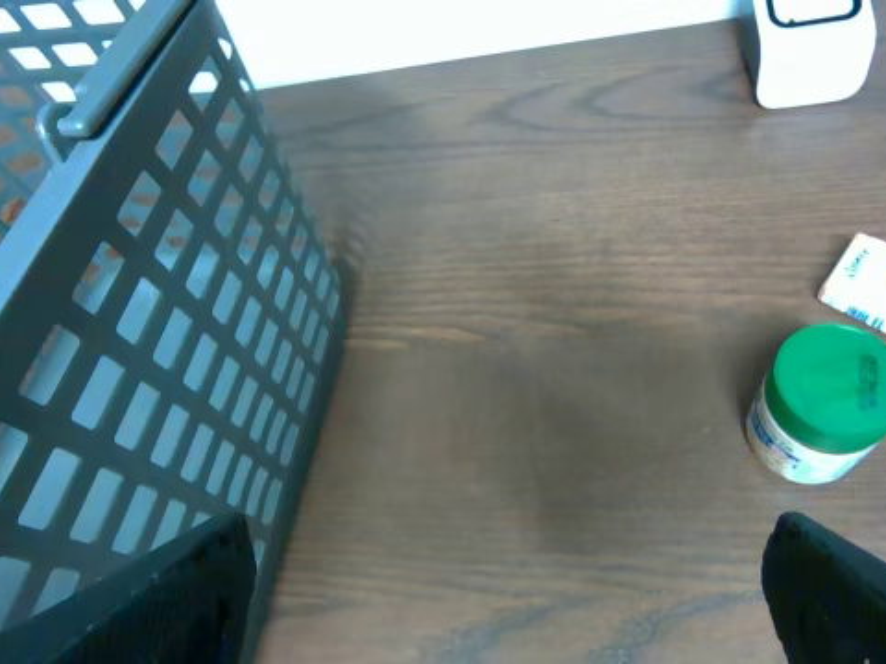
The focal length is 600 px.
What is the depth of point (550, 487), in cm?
38.8
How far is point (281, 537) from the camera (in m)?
0.384
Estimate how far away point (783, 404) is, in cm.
31.1
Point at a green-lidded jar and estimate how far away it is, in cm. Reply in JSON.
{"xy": [829, 404], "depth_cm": 30.3}
